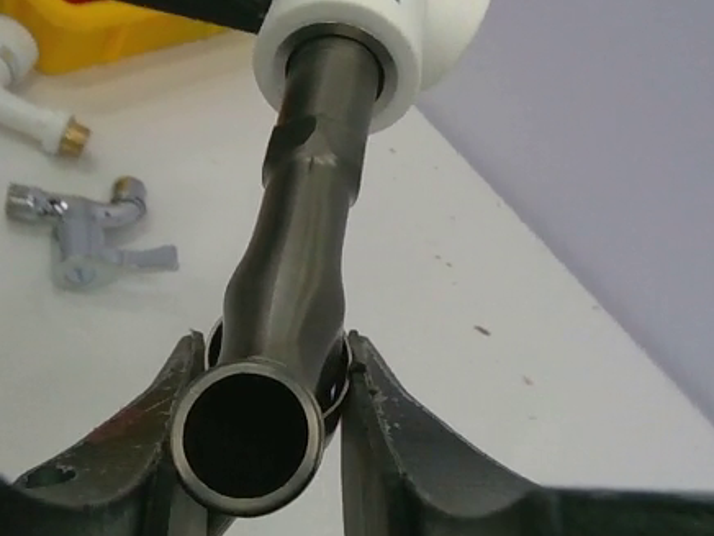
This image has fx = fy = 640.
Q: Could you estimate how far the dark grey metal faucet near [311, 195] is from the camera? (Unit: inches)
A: 4.4 inches
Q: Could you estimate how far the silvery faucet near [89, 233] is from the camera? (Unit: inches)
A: 13.2 inches
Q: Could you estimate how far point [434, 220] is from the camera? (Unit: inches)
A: 23.4 inches
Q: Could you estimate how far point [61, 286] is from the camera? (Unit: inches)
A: 13.1 inches
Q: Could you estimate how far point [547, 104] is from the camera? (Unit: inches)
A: 25.4 inches
